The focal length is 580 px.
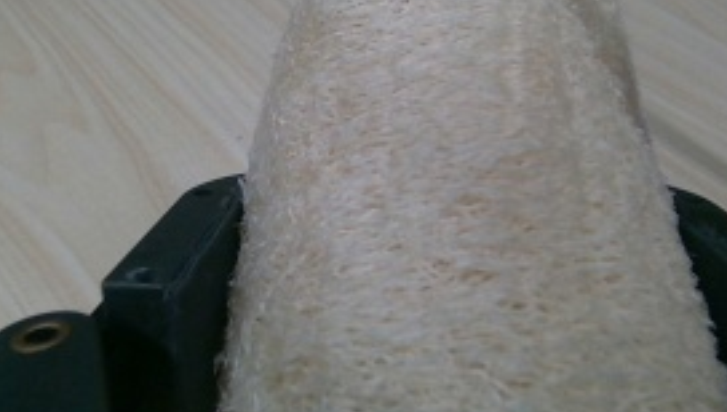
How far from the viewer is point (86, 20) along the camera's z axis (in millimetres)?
244

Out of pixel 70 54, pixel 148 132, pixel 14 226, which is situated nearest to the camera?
pixel 14 226

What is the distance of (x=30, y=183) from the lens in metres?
0.200

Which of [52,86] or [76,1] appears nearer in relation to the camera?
[52,86]

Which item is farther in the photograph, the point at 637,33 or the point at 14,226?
the point at 637,33

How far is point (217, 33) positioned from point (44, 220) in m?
0.100

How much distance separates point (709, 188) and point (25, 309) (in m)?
0.229

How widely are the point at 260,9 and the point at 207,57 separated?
0.035 m

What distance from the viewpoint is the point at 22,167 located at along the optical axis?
0.204m

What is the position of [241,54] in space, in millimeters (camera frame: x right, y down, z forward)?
(-49, -61, 233)

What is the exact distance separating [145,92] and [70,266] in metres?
0.073

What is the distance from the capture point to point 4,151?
8.16 inches

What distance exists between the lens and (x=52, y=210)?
0.195 metres

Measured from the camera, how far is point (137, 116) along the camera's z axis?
0.709ft

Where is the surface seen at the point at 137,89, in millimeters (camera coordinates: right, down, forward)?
(-87, -45, 223)

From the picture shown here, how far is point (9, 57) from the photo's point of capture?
232 millimetres

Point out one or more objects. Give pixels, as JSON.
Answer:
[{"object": "loofah sponge", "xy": [463, 212]}]

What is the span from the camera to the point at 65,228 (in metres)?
0.191
